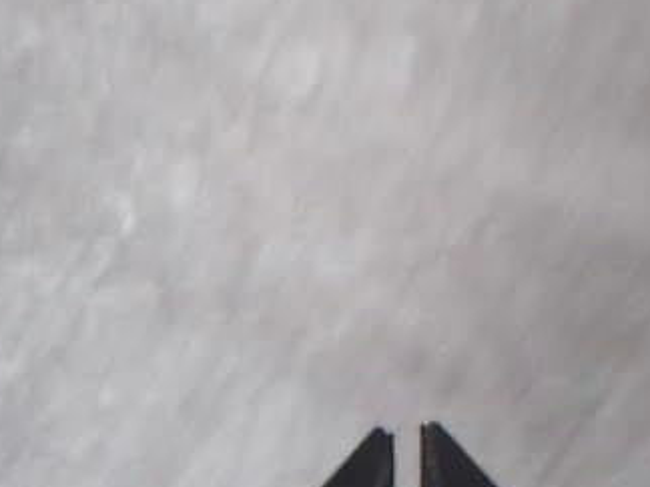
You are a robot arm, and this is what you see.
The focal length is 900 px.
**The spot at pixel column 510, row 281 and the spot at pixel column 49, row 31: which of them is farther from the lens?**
Of the pair the spot at pixel column 510, row 281 and the spot at pixel column 49, row 31, the one farther out is the spot at pixel column 49, row 31.

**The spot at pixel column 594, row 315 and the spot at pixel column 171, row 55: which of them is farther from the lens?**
Of the pair the spot at pixel column 594, row 315 and the spot at pixel column 171, row 55, the one farther out is the spot at pixel column 171, row 55.

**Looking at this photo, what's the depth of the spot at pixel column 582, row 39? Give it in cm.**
The z-distance from the camera to the spot at pixel column 582, row 39 is 24.5 cm.

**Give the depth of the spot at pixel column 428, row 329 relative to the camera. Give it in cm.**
The distance from the camera to the spot at pixel column 428, row 329 is 23.3 cm.

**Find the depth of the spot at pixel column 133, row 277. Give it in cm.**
From the lens, the spot at pixel column 133, row 277 is about 25.0 cm away.

